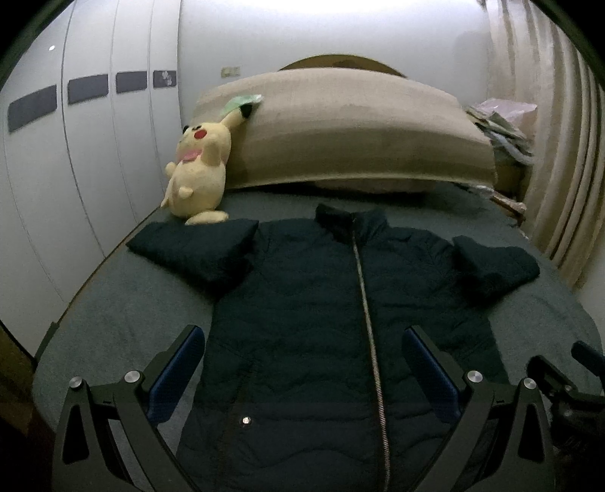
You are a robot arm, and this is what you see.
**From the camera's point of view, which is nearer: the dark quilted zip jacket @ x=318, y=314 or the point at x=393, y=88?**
the dark quilted zip jacket @ x=318, y=314

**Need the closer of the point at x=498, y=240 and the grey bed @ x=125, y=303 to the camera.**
the grey bed @ x=125, y=303

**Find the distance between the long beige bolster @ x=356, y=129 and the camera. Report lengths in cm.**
60.3 centimeters

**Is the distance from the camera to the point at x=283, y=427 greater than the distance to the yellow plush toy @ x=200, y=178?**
no

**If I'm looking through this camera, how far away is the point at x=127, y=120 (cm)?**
95.8 centimeters

